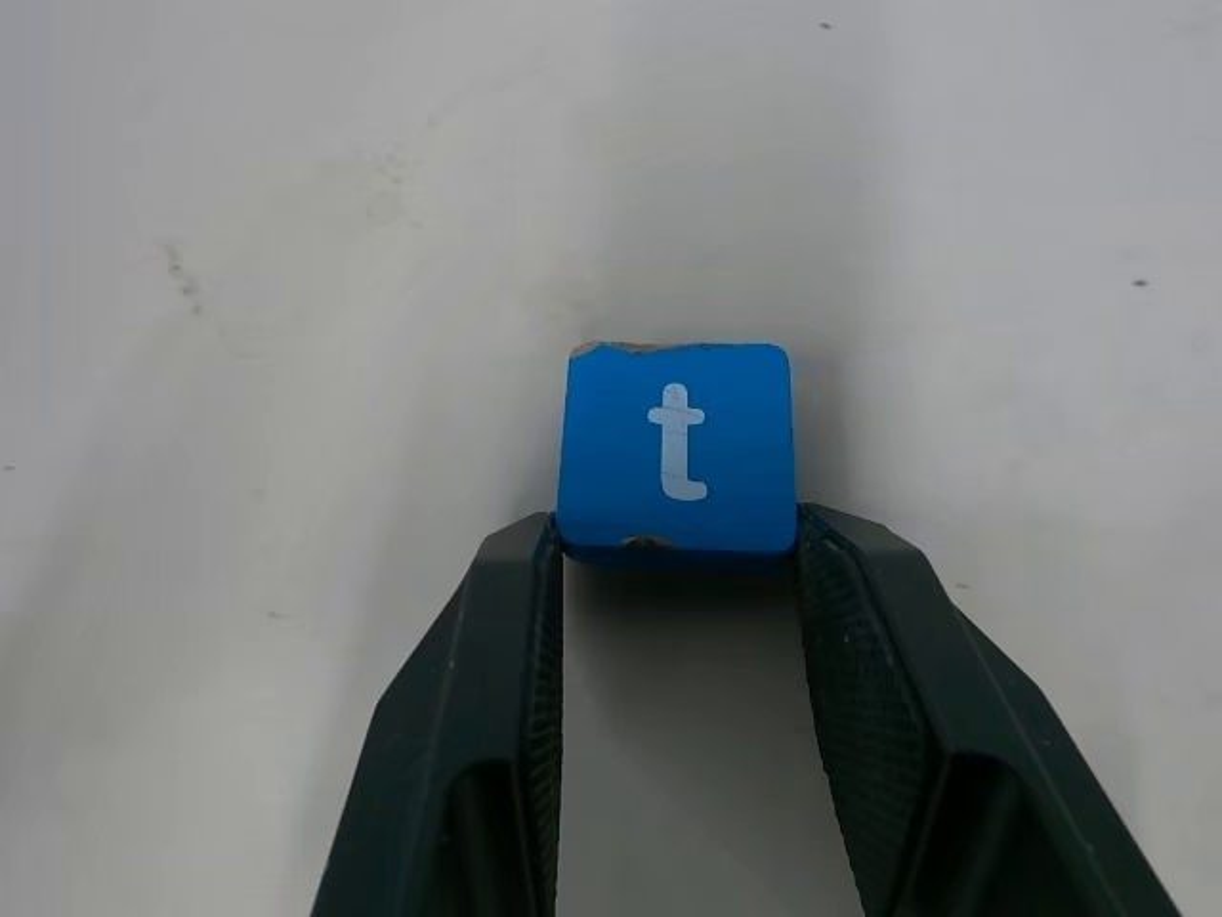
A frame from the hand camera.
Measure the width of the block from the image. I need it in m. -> 0.028 metres.
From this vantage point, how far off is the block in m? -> 0.093 metres.
